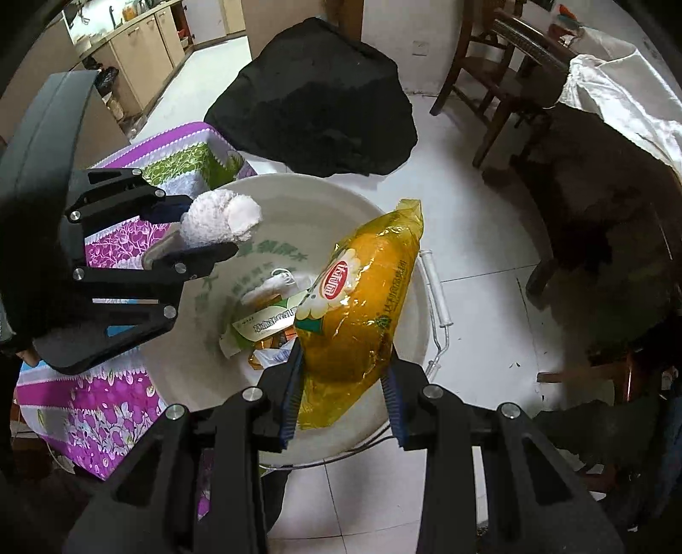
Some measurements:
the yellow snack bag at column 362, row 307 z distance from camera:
0.099 m.
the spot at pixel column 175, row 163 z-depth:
0.304 m.
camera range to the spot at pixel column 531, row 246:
0.859 m.
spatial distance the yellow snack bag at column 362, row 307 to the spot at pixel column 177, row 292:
0.093 m.
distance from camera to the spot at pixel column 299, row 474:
0.598 m.
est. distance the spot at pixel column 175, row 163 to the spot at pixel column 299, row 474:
0.805 m.
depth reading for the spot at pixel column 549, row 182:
0.745 m.
